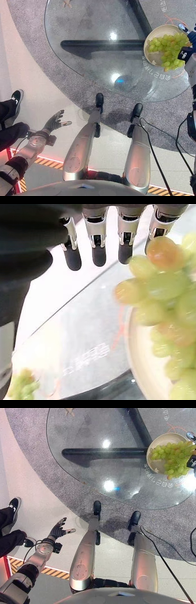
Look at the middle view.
farther from viewpoint the spot at pixel (104, 211) vs the spot at pixel (11, 351)	The spot at pixel (104, 211)
the spot at pixel (143, 207) z-depth	10 cm
the spot at pixel (102, 214) range from camera	13 cm
viewer distance to the spot at pixel (64, 232)	7 cm
true distance the spot at pixel (11, 351) to the spot at pixel (102, 214)	10 cm
farther one between the spot at pixel (63, 212) and the spot at pixel (135, 225)	The spot at pixel (135, 225)
